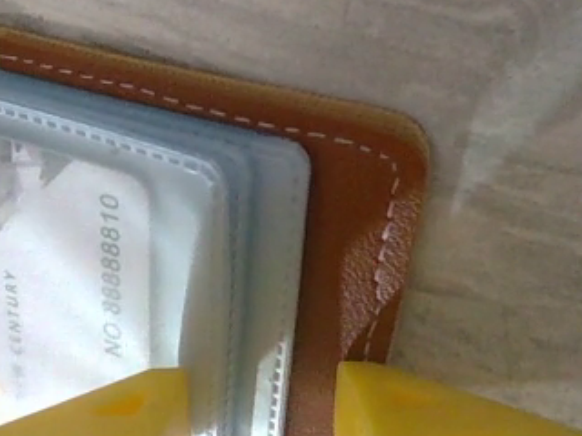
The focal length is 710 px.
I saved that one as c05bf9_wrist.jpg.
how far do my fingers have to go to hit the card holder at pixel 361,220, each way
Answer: Head 0.011 metres right, 0.027 metres up and 0.001 metres forward.
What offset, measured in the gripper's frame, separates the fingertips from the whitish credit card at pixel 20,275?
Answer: 0.035 metres left, 0.011 metres up and 0.013 metres forward, gripper frame.
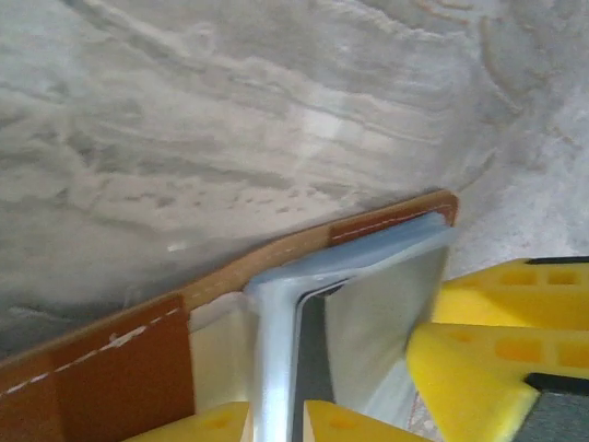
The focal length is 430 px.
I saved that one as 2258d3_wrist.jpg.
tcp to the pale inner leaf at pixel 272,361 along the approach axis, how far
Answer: Approximately 0.006 metres.
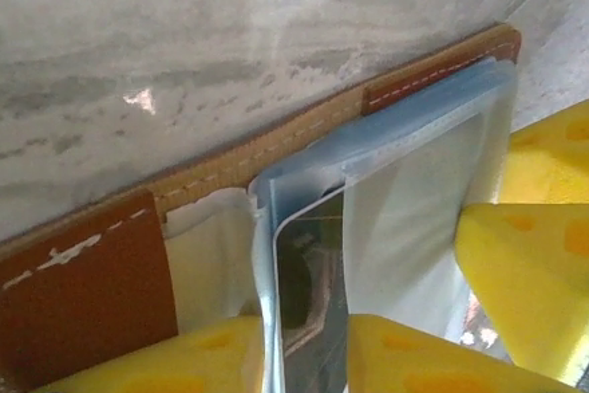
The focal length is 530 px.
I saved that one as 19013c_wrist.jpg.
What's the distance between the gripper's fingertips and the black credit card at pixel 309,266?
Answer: My estimate: 0.016 metres.
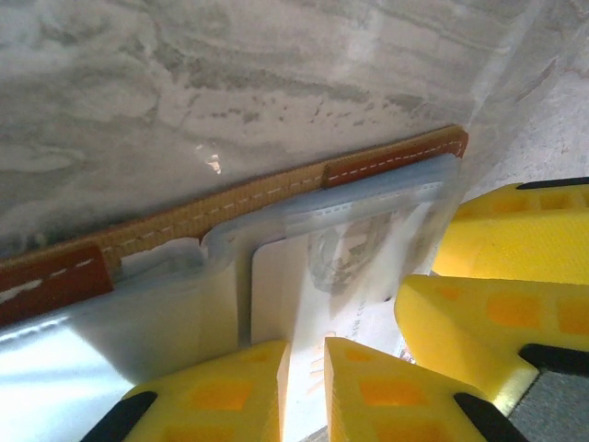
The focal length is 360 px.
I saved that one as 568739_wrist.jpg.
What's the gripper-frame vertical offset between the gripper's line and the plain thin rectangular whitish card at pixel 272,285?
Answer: About 0.028 metres up.
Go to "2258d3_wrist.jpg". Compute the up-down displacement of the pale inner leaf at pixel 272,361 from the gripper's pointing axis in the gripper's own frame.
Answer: 0.013 metres up.
